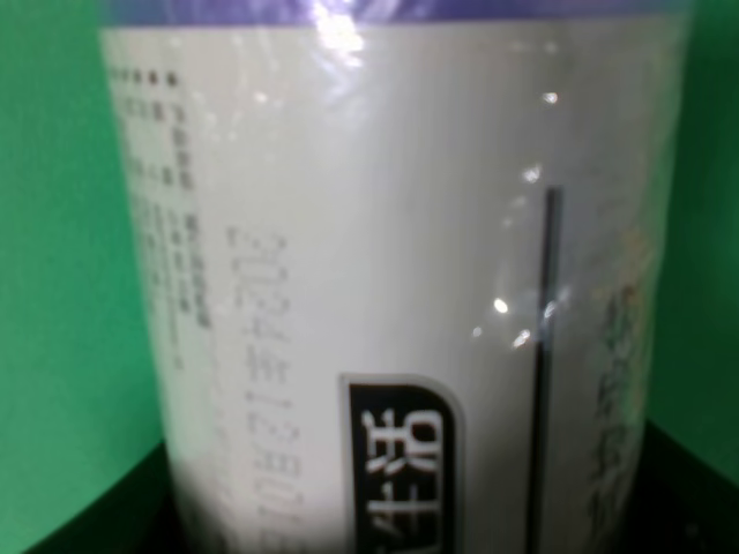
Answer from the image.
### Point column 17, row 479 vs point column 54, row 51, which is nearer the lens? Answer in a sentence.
It looks like point column 54, row 51 is nearer.

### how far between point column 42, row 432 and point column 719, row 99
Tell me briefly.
roughly 14.7 cm

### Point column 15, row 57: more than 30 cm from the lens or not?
No

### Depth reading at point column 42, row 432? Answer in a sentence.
It's 14.3 cm away.

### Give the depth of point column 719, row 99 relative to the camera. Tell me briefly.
Roughly 13.2 cm from the viewpoint.

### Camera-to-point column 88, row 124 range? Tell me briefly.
12.5 cm from the camera.

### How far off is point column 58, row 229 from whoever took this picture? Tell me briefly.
Close to 13.0 cm.

